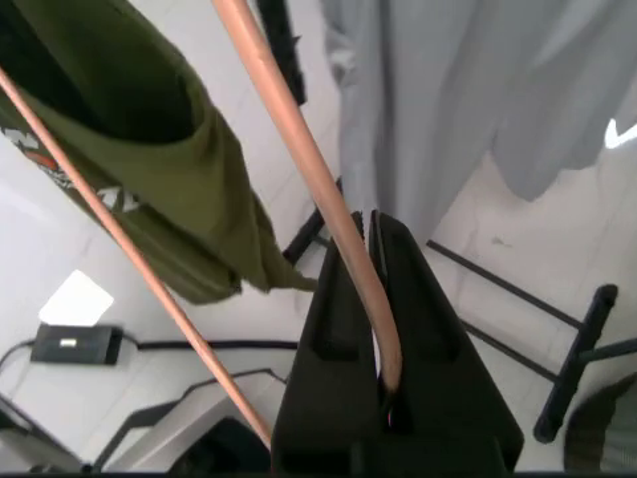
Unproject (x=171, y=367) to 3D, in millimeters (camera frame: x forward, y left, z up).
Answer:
(1068, 363, -317)

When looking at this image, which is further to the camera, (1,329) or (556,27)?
(1,329)

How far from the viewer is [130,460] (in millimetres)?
768

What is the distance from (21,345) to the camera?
1112 mm

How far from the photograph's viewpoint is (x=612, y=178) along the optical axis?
45.00 inches

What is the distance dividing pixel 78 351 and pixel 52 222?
0.429 m

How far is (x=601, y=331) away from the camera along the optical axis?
3.260 feet

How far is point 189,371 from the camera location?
1.062m

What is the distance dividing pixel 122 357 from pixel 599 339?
1.165 meters

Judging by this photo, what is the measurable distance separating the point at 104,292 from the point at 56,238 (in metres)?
0.240

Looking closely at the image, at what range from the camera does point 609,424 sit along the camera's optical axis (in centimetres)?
78.0

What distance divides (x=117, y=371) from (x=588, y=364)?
3.729 feet

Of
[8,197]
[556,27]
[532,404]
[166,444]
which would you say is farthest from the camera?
[8,197]

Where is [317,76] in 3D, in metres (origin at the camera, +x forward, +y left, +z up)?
(1.389, 0.002, 0.532)

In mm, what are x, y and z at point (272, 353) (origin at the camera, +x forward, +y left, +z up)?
(1062, 113, -282)

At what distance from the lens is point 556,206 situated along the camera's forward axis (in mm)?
1133

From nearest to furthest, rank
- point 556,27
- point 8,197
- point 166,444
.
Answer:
point 556,27
point 166,444
point 8,197

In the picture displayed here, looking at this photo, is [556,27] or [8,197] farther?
[8,197]

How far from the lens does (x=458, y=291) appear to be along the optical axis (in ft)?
3.564

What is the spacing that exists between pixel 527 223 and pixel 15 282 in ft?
4.614

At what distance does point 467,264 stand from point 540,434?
423 mm

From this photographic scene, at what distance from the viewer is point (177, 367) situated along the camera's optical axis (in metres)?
1.067

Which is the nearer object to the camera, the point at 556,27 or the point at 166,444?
the point at 556,27
